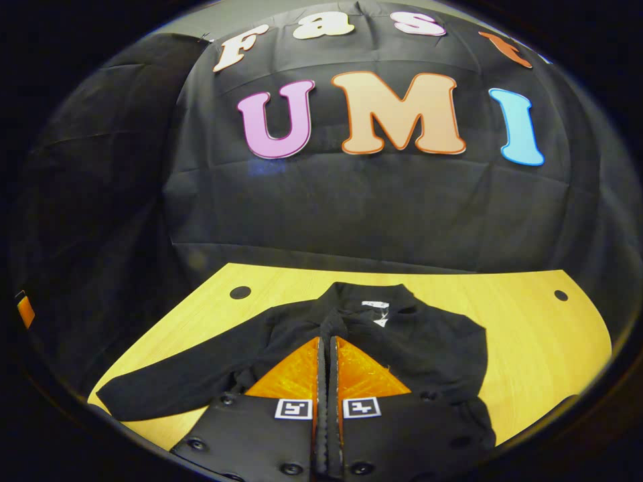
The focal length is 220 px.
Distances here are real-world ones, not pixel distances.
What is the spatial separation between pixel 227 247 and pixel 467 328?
0.847 meters

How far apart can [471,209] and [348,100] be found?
505mm

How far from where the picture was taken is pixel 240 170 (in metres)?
0.700

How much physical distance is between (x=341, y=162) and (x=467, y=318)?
0.552 m

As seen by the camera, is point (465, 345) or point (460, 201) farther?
point (460, 201)

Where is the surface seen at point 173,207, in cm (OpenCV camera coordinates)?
(-67.3, -19.1, 83.2)

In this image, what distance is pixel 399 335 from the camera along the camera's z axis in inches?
12.51

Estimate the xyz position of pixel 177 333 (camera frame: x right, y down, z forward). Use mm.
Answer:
(-292, 202, 334)

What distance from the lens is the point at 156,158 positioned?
0.660m

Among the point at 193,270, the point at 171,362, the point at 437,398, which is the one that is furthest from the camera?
the point at 193,270

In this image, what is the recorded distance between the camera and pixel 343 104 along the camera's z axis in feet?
1.744

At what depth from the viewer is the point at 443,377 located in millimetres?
212

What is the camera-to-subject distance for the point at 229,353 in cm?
29.7

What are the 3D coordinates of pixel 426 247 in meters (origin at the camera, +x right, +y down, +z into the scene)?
(0.318, 0.015, 0.618)

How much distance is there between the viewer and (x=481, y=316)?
338 mm

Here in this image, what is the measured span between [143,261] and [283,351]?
2.582 feet

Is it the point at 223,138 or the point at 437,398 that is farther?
the point at 223,138

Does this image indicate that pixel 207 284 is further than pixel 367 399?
Yes

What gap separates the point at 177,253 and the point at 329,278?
0.815m

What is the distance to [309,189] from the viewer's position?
0.665 metres

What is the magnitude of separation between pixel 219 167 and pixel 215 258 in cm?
43.1

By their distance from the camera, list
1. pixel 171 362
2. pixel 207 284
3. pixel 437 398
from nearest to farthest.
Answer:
pixel 437 398 → pixel 171 362 → pixel 207 284

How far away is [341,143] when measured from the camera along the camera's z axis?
0.586 m
